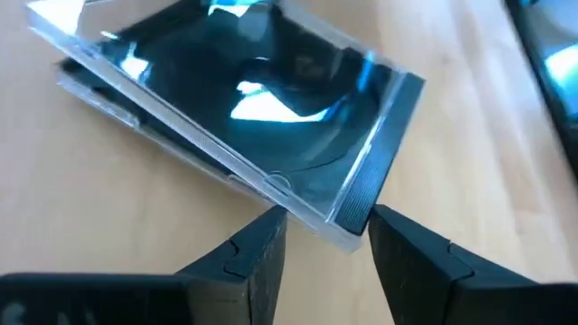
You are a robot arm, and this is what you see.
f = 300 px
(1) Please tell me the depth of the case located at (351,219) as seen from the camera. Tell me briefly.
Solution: Approximately 10.8 cm.
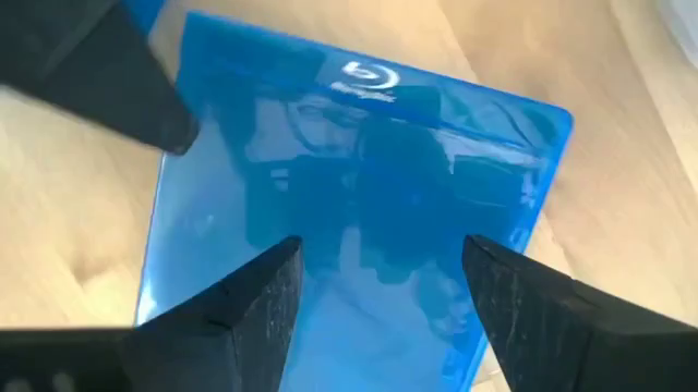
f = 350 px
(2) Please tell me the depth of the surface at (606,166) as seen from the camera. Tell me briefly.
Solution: Approximately 12.2 cm.
